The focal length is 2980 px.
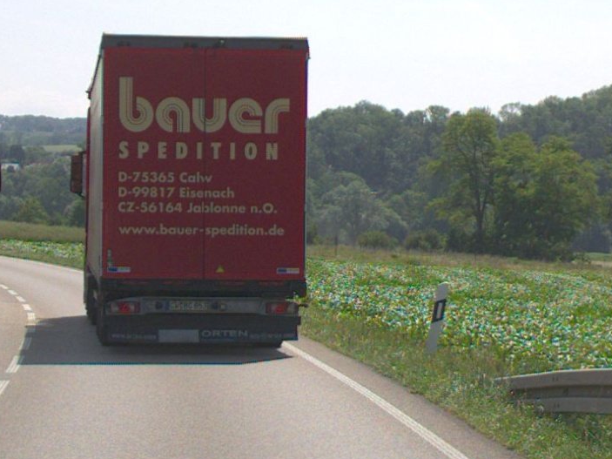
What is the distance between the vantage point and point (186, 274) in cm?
3603

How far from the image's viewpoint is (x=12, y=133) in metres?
50.2

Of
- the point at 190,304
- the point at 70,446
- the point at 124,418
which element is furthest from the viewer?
the point at 190,304

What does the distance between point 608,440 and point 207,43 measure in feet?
57.4

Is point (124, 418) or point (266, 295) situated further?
point (266, 295)

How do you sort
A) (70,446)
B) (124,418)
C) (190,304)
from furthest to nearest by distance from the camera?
1. (190,304)
2. (124,418)
3. (70,446)

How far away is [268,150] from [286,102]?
62 centimetres

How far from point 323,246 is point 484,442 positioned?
14.8m

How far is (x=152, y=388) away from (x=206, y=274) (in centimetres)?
773

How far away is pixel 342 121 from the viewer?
118ft

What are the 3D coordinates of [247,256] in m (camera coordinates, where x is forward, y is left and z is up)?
(36.04, 0.71, -0.32)

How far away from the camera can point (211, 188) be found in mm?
36006

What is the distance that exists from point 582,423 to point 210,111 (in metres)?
15.3

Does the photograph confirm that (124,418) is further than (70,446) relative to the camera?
Yes

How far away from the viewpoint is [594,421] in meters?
21.1

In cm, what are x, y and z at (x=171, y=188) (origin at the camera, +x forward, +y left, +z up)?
(3596, 161, 49)

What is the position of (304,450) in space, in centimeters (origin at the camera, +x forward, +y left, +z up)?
(2034, 1, -150)

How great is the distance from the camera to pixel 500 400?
80.8 ft

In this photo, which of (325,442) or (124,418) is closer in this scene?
(325,442)

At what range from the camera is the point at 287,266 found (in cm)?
3608

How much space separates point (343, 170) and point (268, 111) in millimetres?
1149

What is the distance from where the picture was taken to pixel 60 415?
79.7 ft

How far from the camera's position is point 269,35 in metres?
36.1
